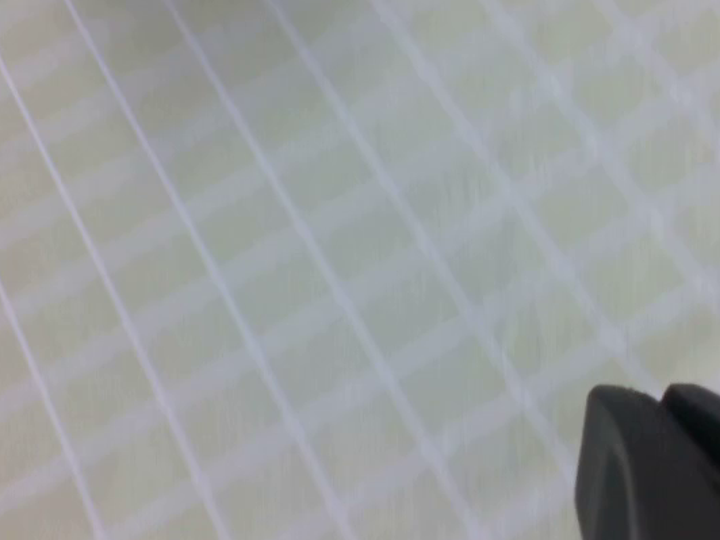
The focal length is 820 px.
**Question:** What's the camera's distance to the spot at pixel x=322, y=283? [centimetres] Answer in JSON.
**Answer:** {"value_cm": 40.9}

**Question:** What distance is the spot at pixel x=99, y=255 from the camera at? [centimetres] Answer in JSON.
**Answer:** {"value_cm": 42.7}

**Question:** Which is at a greater distance from the camera, the spot at pixel x=566, y=485 or the spot at pixel x=663, y=35? Answer in JSON.
**Answer:** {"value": "spot at pixel x=663, y=35"}

**Question:** Find the distance between the spot at pixel x=560, y=500 and the camera. [centimetres] Answer in JSON.
**Answer:** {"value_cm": 35.9}

**Question:** What is the depth value of the spot at pixel x=159, y=29? [centimetres] Answer in JSON.
**Answer:** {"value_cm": 47.1}

**Question:** Work out how far the spot at pixel x=159, y=31 is from the camera's viewpoint. [centimetres] Answer in JSON.
**Answer:** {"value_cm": 47.0}

